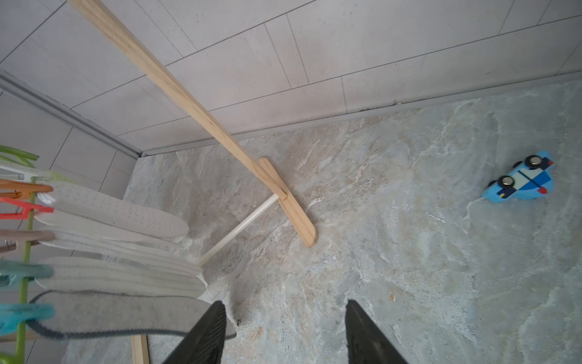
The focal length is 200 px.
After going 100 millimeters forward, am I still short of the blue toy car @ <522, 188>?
yep
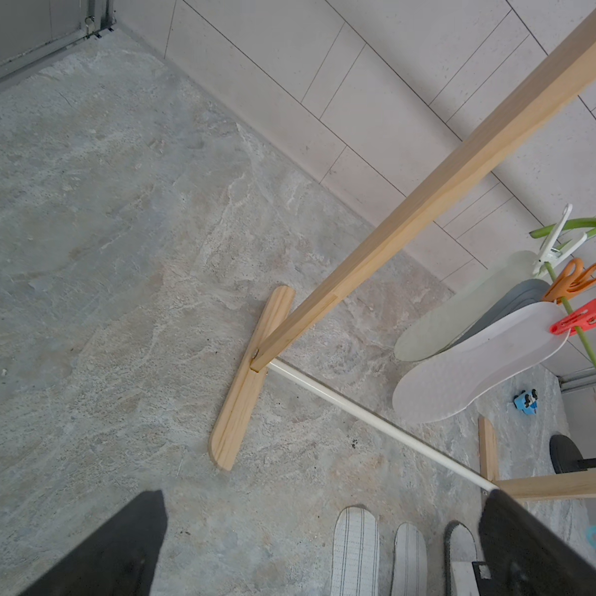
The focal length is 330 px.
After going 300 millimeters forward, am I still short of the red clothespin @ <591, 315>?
nope
